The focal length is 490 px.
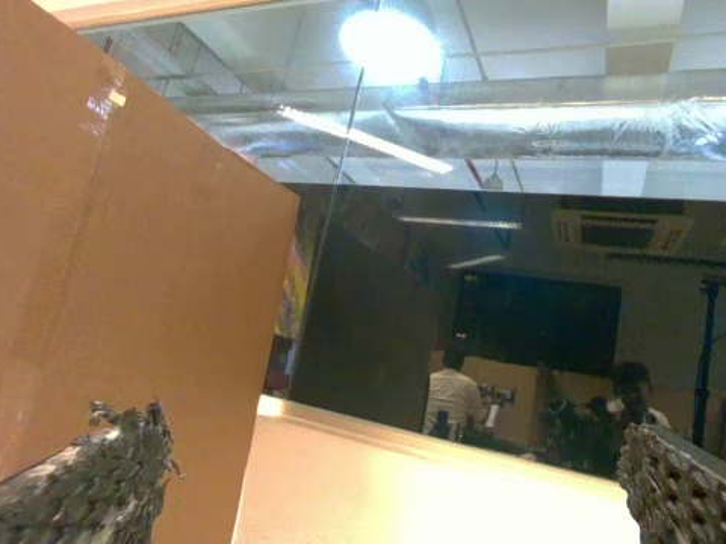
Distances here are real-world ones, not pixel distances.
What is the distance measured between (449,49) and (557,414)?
2.261 meters

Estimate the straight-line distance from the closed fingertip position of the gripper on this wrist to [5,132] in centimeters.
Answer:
56.3

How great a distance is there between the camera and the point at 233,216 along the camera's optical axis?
0.820 metres

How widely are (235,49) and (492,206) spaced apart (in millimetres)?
2759

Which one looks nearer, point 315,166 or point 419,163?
point 419,163

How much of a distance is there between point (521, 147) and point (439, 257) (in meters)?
2.195

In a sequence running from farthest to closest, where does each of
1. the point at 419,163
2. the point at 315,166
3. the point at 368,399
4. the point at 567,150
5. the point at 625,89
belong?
the point at 315,166
the point at 419,163
the point at 567,150
the point at 625,89
the point at 368,399

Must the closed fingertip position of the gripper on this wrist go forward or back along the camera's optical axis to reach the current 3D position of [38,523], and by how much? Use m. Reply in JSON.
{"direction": "back", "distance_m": 0.033}

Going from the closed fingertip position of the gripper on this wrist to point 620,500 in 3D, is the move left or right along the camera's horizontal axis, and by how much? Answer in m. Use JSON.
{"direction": "right", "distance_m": 0.340}

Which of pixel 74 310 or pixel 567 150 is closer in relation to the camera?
pixel 74 310

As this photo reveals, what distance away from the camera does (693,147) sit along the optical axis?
2429 millimetres

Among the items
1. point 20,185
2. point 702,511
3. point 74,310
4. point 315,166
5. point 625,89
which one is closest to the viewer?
point 702,511

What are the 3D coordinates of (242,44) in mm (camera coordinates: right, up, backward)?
(-730, 1396, -3073)

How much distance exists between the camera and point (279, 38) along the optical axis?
290.6cm

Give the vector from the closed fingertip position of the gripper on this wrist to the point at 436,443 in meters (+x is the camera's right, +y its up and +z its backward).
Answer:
(0.109, -0.237, -0.672)

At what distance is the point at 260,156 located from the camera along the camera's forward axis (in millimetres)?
3530

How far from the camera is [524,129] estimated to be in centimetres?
271.3

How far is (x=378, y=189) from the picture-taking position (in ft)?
3.278

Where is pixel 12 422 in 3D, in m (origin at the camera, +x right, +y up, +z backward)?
(-0.360, -0.156, -0.534)

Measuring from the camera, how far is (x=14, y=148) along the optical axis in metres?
0.509

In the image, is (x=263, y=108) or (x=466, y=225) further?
(x=263, y=108)

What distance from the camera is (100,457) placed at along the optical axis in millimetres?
74

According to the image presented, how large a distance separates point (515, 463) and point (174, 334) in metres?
0.531

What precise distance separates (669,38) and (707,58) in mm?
202

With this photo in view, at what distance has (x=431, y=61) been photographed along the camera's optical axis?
2.233 metres

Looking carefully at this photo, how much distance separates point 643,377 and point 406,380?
39.4 cm

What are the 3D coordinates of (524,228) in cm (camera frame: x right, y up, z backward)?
(29.4, 7.8, -87.3)
